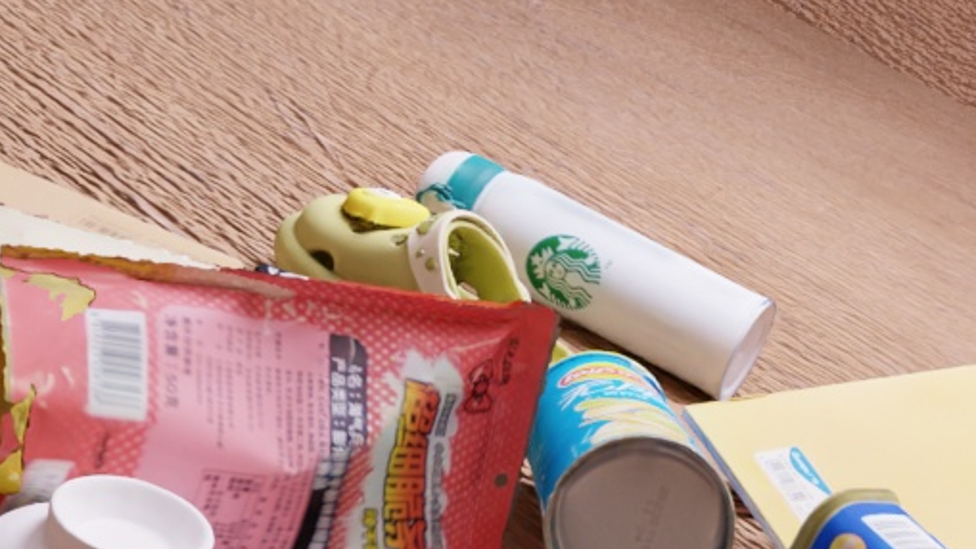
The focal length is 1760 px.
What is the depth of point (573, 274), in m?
1.012
